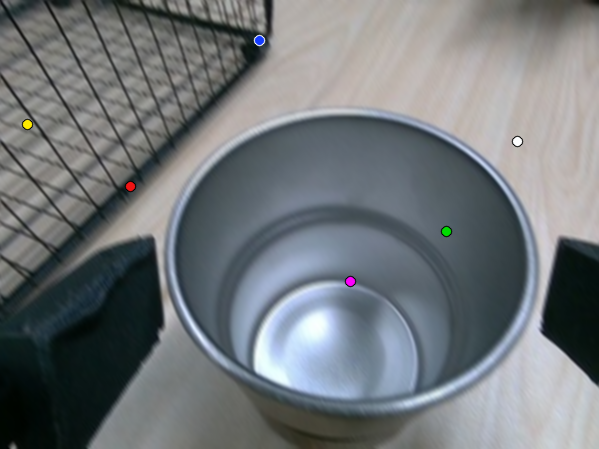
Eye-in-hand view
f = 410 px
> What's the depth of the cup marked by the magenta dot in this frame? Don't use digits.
Six inches
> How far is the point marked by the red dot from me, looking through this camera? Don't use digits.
Eight inches
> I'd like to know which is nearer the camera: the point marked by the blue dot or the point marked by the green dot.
The point marked by the green dot
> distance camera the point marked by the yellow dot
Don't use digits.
Ten inches
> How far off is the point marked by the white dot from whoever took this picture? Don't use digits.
Nine inches
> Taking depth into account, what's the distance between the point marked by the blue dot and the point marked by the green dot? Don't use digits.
Eight inches
